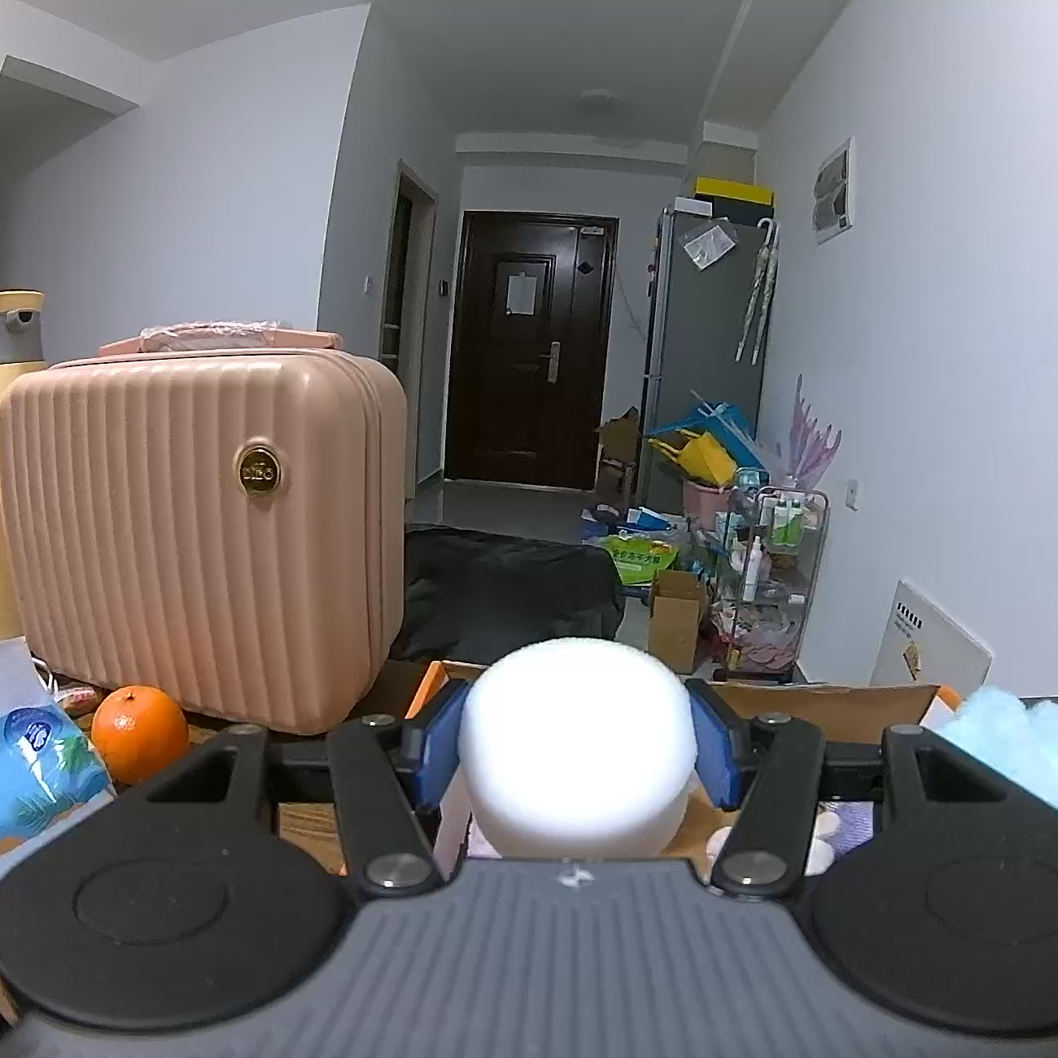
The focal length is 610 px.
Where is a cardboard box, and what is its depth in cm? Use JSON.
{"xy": [679, 601], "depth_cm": 202.2}
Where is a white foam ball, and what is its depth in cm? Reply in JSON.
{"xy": [574, 732], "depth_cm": 11.9}
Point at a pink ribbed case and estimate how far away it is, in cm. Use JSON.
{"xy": [159, 570], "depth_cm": 30.2}
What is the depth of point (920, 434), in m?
1.29
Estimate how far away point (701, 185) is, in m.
2.65
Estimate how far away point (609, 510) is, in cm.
319.8
